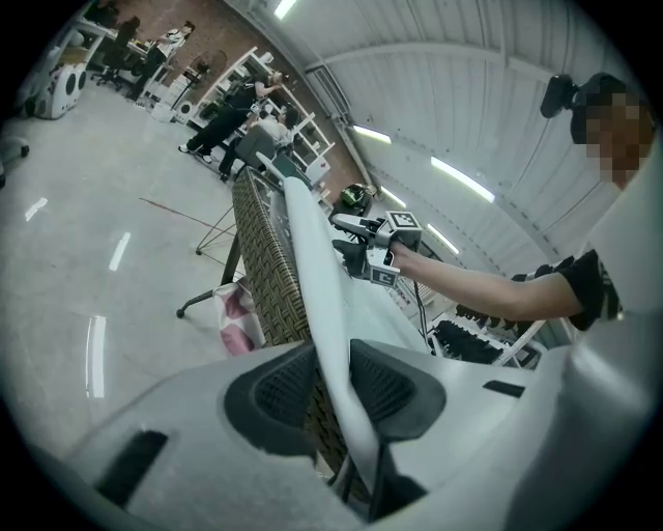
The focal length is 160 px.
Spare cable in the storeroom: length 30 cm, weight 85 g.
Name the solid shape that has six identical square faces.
A cube
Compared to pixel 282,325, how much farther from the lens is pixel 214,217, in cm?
Depth difference is 97.1 cm.
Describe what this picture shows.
In a large workshop-like room, a gripper's dark jaws are around the edge of something long and white beside a woven piece of furniture, while a person at the right reaches in with a hand-held device and other people are in the background.
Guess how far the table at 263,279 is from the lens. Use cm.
16.1 cm from the camera.
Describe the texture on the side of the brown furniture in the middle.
It has a woven, wicker-like texture.
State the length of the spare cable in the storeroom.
30 cm
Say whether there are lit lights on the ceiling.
Yes, several long lights are lit on the ceiling.
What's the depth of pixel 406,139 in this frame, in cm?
Approximately 254.3 cm.
